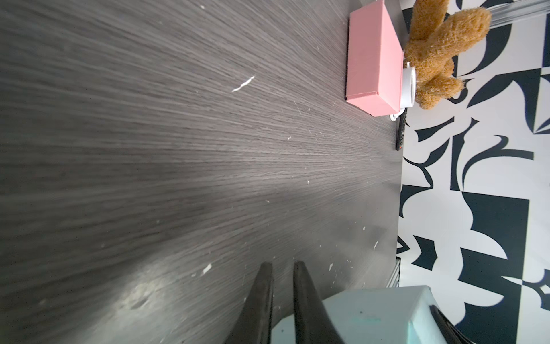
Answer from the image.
Can you tell me which is farther away, the spot at pixel (443, 175) or the spot at pixel (373, 44)?
the spot at pixel (443, 175)
What's the z-distance of the spot at pixel (128, 294) from the camera?
91 millimeters
How much distance lies between the spot at pixel (365, 59) and the spot at pixel (373, 44), point to point?
17 millimeters
What's nearer the camera in this picture, the spot at pixel (145, 75) or the spot at pixel (205, 282)?
the spot at pixel (145, 75)
So how far away from us is the spot at pixel (451, 277) in this picture?
624 millimeters
From where this photo was taken, how far away is the spot at pixel (365, 59)?
246 millimeters
What distance is there between the spot at pixel (205, 282) and the spot at pixel (443, 175)?
786 millimeters
